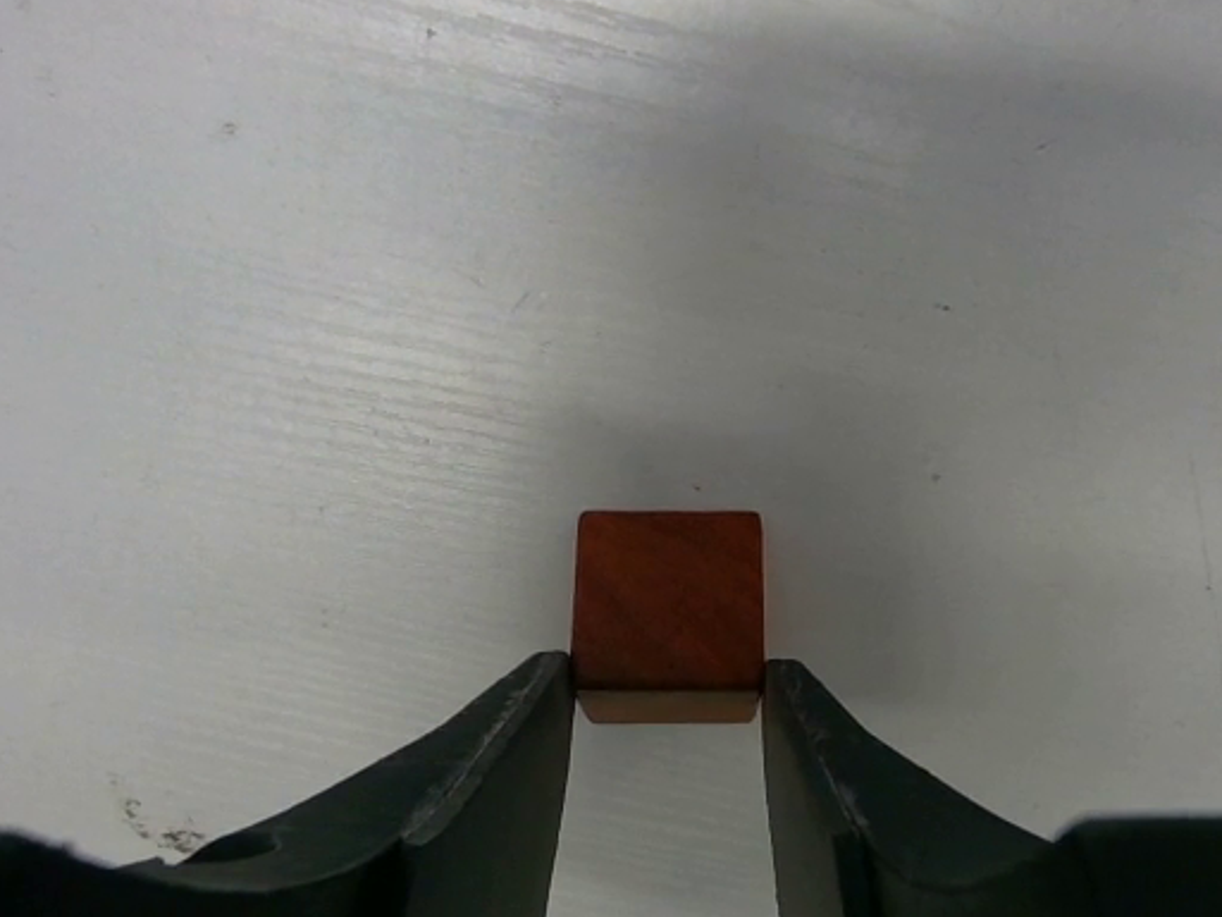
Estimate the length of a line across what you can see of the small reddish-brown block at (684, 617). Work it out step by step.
True size ≈ 2.9 cm
Edge pixels: (574, 617), (762, 617)
Size in the image = 762 − 574 = 188 px
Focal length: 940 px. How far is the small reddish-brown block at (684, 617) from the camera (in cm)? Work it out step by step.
Distance = focal length × true size / size in the image = 940 × 2.9 / 188 = 14.5 cm
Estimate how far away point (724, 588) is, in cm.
14.3
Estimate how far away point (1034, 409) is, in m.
0.14
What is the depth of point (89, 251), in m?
0.13
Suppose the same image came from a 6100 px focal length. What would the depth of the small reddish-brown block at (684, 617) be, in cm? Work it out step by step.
Distance = focal length × true size / size in the image = 6100 × 2.9 / 188 = 94.1 cm
